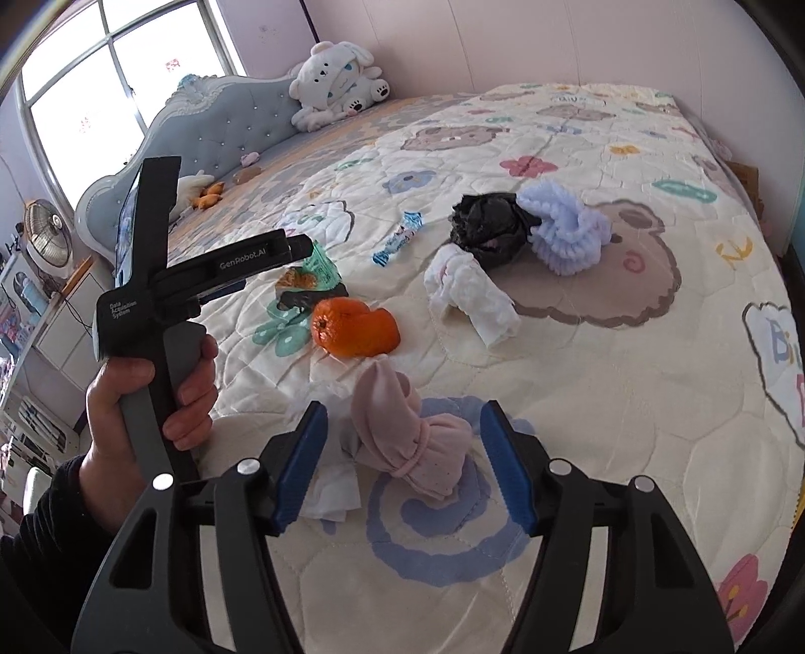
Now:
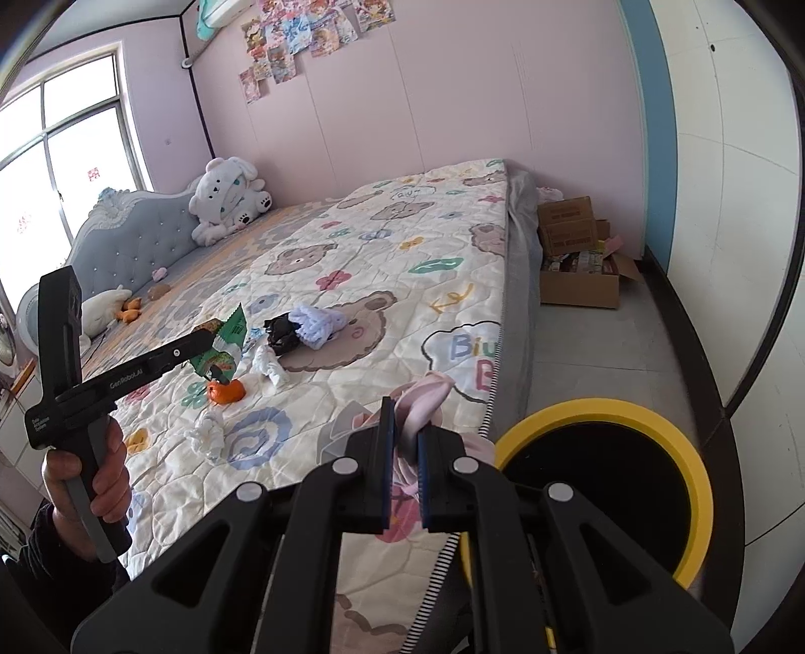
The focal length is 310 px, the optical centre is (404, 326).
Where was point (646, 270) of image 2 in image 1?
[785, 273]
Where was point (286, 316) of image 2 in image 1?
[503, 197]
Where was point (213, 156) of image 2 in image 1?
[318, 41]
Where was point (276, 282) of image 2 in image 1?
[426, 158]
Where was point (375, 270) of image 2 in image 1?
[595, 170]
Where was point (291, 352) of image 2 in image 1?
[501, 270]
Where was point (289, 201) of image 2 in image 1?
[411, 92]
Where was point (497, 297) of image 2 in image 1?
[777, 273]
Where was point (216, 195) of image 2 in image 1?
[322, 79]
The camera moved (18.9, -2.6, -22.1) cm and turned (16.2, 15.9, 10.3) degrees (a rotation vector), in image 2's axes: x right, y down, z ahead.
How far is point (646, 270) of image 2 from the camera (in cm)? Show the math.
Same point in image 1: (785, 273)
Lens distortion: too large to triangulate
Depth by eye ~ 124.9 cm
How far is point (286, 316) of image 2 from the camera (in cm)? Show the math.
Same point in image 1: (503, 197)
Lens distortion: too large to triangulate
Depth by eye ~ 47.9 cm
